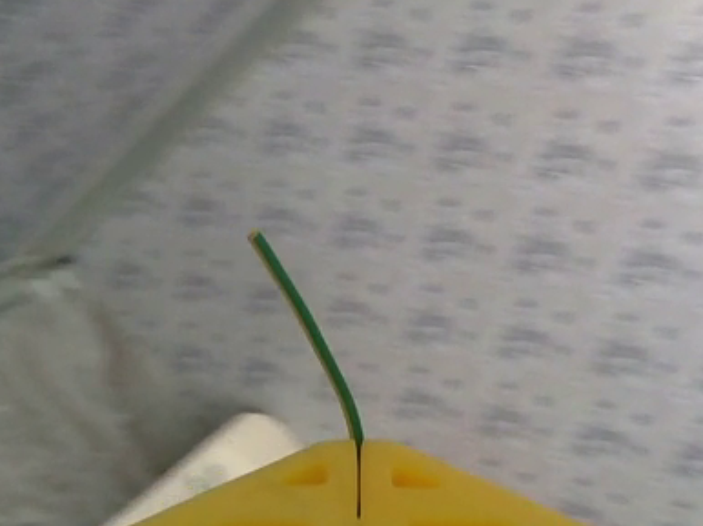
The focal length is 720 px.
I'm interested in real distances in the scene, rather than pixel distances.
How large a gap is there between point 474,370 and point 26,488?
41.3cm

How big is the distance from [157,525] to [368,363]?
66.2cm

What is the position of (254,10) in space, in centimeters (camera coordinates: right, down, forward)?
(-8.5, -22.2, 61.2)

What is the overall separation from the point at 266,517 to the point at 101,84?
1.767 ft

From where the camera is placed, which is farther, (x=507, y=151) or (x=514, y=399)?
(x=514, y=399)

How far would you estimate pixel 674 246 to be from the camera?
59.1cm

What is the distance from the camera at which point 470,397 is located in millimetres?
701

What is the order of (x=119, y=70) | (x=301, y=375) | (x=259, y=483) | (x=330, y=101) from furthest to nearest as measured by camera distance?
(x=301, y=375)
(x=330, y=101)
(x=119, y=70)
(x=259, y=483)

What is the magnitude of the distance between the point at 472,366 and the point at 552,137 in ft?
0.758

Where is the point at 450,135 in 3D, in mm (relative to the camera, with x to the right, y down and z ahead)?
(87, -113, 625)

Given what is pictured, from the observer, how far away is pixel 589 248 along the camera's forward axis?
2.020 ft

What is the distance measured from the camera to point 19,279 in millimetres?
753

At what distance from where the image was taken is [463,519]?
0.073m

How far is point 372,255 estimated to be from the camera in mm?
689

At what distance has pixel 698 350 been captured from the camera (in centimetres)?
61.2

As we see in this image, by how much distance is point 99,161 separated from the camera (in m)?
0.711

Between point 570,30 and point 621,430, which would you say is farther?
point 621,430
